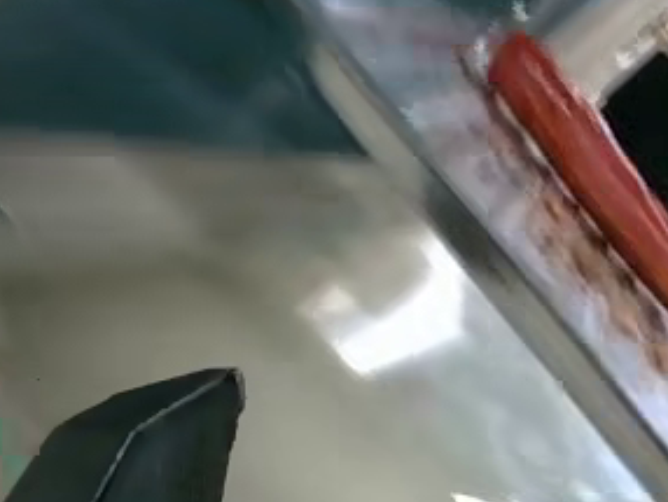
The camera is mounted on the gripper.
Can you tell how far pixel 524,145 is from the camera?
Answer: 25.1 cm
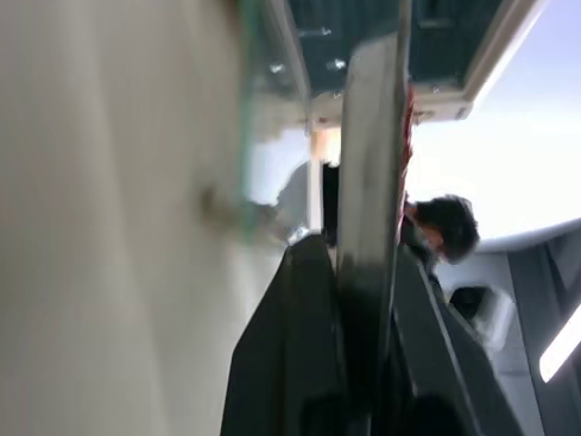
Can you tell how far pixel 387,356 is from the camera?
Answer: 6.4 cm
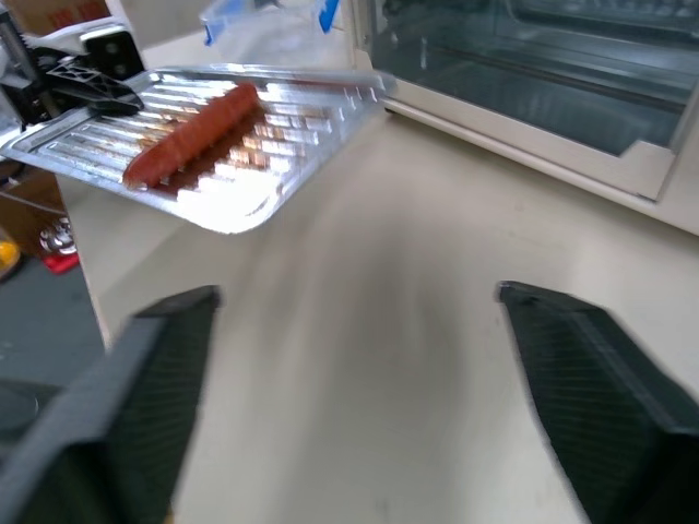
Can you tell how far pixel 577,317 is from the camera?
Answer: 7.5 cm
